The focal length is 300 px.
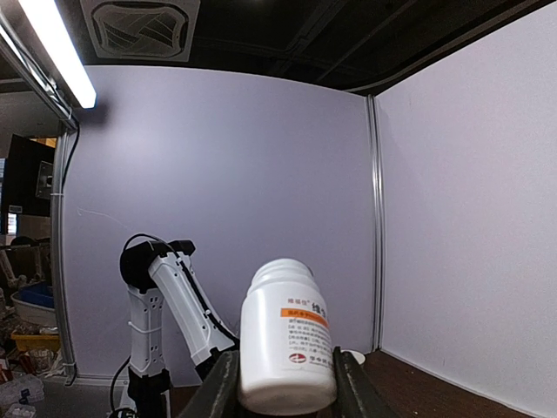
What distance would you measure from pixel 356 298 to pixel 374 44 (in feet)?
9.94

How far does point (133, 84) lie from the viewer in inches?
29.26

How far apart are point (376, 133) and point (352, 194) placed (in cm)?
25.7

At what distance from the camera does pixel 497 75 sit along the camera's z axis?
55.9 centimetres

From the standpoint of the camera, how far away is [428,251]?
0.81m

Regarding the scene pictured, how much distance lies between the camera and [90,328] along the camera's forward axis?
65.2 cm

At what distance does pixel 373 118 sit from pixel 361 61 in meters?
2.71

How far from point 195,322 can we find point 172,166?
50.7cm

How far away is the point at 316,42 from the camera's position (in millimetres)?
2849

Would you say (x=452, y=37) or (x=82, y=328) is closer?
(x=82, y=328)

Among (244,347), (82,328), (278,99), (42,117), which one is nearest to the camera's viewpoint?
(244,347)

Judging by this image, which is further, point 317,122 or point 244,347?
point 317,122

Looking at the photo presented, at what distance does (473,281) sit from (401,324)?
0.33 meters

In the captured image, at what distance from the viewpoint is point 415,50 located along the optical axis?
8.472ft

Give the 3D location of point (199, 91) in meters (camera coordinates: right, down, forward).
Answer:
(-0.249, -0.346, 0.816)

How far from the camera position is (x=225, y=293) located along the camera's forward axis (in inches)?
31.85

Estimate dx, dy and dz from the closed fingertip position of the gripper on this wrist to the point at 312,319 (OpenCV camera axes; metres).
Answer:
(0.008, -0.016, 0.004)

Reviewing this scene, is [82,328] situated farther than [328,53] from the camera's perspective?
No

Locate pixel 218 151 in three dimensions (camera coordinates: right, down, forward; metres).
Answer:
(-0.187, -0.160, 0.828)

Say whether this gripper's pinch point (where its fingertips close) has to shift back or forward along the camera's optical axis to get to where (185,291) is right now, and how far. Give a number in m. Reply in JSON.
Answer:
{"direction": "forward", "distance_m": 0.324}

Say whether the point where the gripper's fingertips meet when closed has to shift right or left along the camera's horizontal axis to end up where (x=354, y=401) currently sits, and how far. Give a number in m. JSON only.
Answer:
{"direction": "right", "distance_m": 0.017}

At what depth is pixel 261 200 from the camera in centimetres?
86.8

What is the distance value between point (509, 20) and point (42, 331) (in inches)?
130.76

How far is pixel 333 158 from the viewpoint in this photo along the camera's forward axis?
0.97m

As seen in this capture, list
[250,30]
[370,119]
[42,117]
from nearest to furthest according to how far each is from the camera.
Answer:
[370,119]
[250,30]
[42,117]

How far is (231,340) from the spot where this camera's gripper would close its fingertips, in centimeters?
35.2

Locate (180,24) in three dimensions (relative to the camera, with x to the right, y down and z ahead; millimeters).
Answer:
(-816, -1451, 1955)
